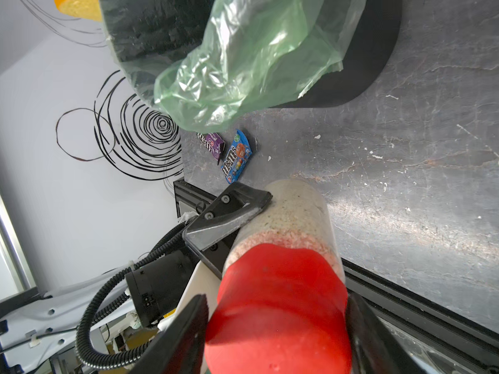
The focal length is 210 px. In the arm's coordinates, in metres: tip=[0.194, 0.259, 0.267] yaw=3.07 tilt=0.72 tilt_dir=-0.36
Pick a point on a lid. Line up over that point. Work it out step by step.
Lid: pixel (275, 301)
Where the gripper would land: (278, 305)
Offset right in the image ≈ 0.007 m
Offset up in the image ≈ 0.014 m
Image right, in the arm's axes = (cos(yaw), sin(yaw)) = (cos(3.07), sin(3.07)) = (-0.997, 0.072)
Image up, in the arm's axes = (-sin(yaw), cos(yaw)) = (-0.072, -0.997)
Move = offset right · image right + offset up · image up = 0.007 · (-0.997, 0.072) + 0.014 · (-0.072, -0.997) = (-0.008, -0.013) m
Target = tip + move = (0.194, 0.259) + (-0.008, -0.013) = (0.186, 0.246) m
Distance to move = √((-0.008)² + (-0.013)²) = 0.015 m
Lined up already (within 0.02 m)? 0.015 < 0.02, so yes
